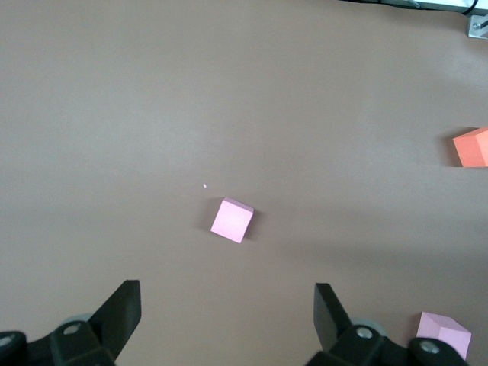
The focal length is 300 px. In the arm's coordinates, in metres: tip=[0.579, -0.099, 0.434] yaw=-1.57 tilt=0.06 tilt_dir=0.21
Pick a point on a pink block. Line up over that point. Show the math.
Pink block: pixel (234, 215)
Where the gripper would land: (244, 215)
Gap right in the picture ~ -0.018 m
Gap up in the picture ~ 0.000 m
Picture right, in the arm's axes = (cos(yaw), sin(yaw)) = (cos(-1.57), sin(-1.57)) = (0.001, -1.000)
Picture up, in the arm's axes = (-sin(yaw), cos(yaw)) = (1.000, 0.001)
Move = gap right * picture right + gap up * picture up = -0.018 * (0.001, -1.000) + 0.000 * (1.000, 0.001) = (0.000, 0.018) m
Target = tip + move = (0.579, -0.099) + (0.000, 0.018) = (0.579, -0.081) m
Length of the move = sqrt(0.000**2 + 0.018**2) = 0.018 m
Lined up before moving (within 0.02 m)? 0.018 < 0.02, so yes
